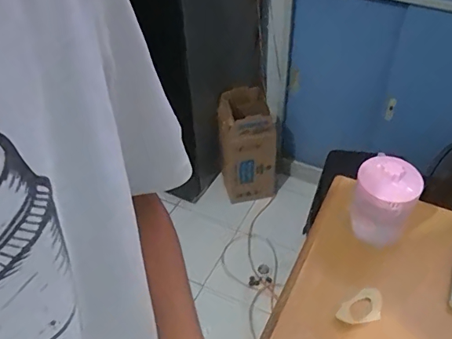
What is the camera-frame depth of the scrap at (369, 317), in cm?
80.5
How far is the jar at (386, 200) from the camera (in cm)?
89.5
